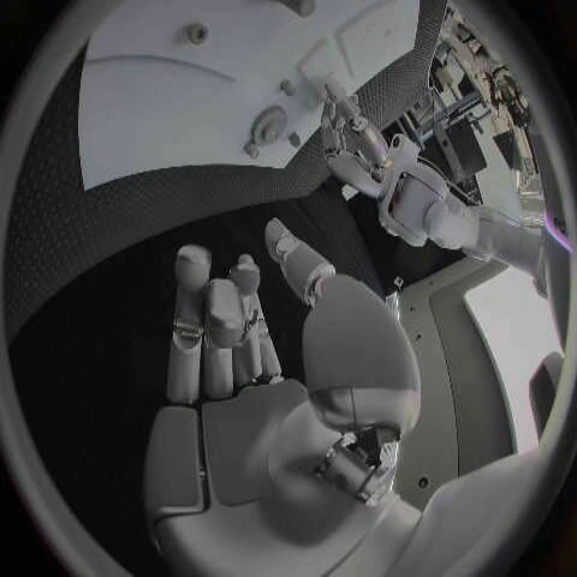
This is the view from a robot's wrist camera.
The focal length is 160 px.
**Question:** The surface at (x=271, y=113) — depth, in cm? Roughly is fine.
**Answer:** Approximately 18 centimetres

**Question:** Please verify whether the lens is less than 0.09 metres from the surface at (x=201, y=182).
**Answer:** No

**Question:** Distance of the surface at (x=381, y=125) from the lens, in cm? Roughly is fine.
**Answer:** Approximately 42 centimetres

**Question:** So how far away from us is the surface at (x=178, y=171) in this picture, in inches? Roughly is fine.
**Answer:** Approximately 7 inches

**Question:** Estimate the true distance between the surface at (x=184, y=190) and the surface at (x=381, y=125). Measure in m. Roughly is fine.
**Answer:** Approximately 0.67 metres

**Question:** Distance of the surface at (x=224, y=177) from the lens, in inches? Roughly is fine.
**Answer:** Approximately 10 inches

